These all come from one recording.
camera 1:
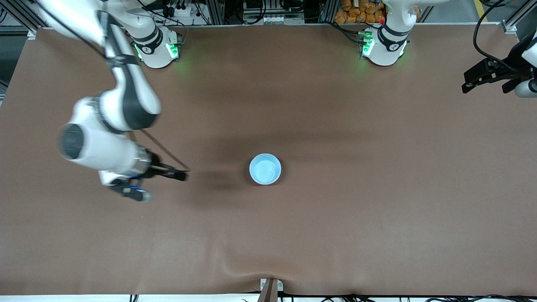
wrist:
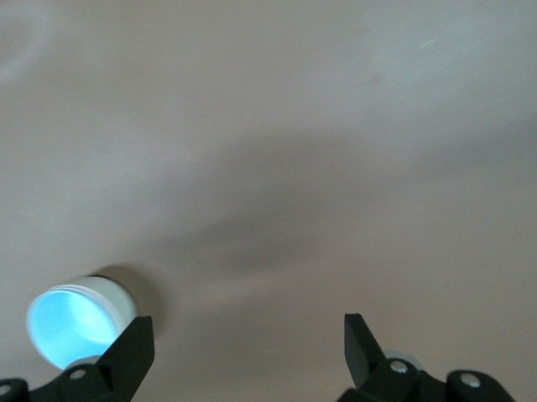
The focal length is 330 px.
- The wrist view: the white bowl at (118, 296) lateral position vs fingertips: 179 millimeters to the left
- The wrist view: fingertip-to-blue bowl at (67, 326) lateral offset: 248 millimeters to the left
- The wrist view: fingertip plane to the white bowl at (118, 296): 236 millimeters
